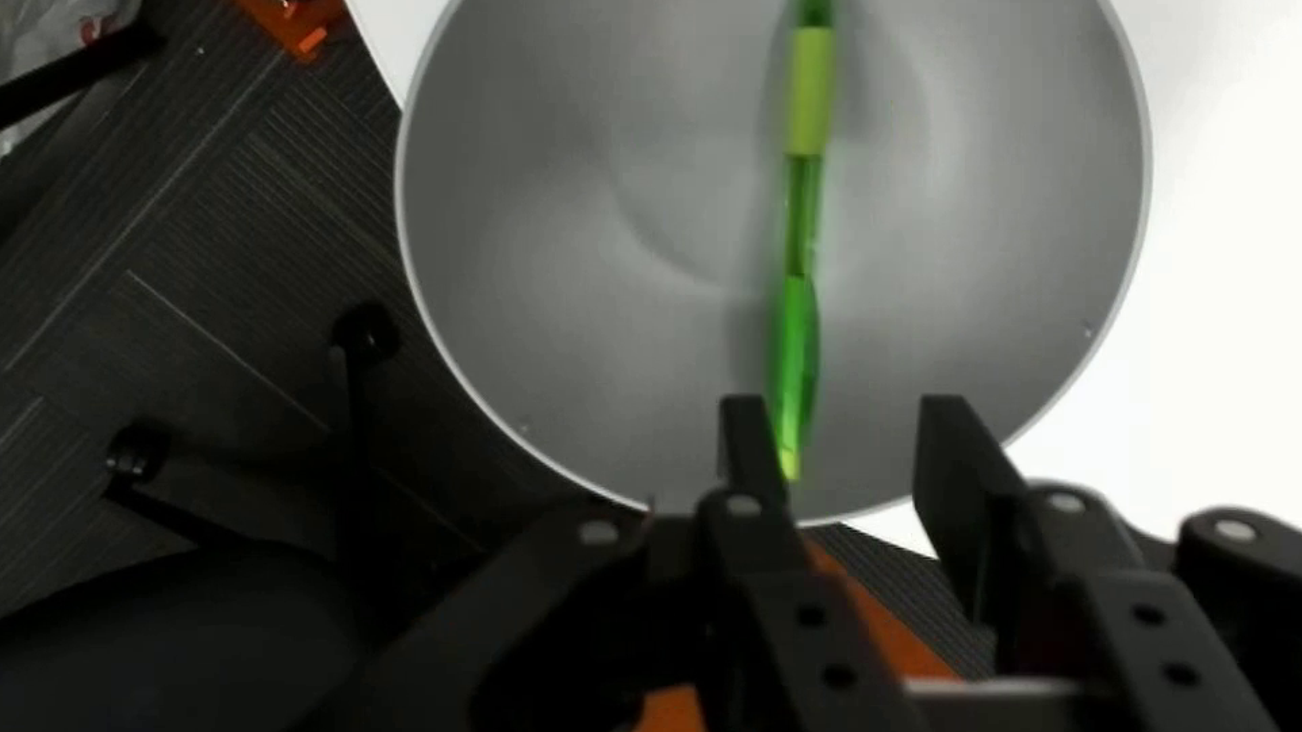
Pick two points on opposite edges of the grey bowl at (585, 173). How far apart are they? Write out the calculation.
Physical size ≈ 17.2 cm
Edge pixels: (397, 192), (1145, 192)
Size in pixels = 1145 − 397 = 748 px
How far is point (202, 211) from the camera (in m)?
1.17
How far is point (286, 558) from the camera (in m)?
0.90
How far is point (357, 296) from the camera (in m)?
1.22
